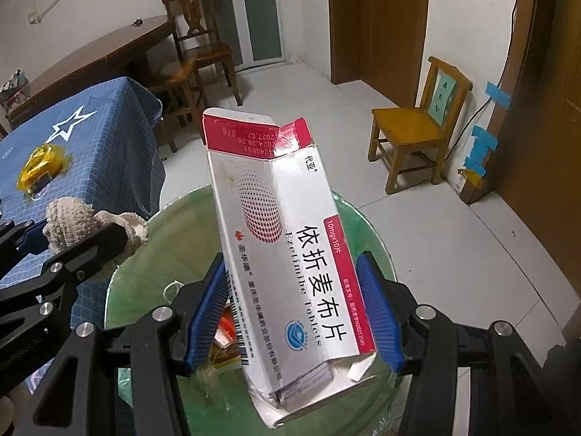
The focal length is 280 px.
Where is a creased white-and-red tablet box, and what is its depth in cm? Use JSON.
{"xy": [306, 344], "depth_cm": 8.6}
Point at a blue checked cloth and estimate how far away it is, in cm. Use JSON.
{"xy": [105, 123], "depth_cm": 37.2}
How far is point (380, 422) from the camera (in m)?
0.126
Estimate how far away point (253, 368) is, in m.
0.075
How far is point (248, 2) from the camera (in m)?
1.812
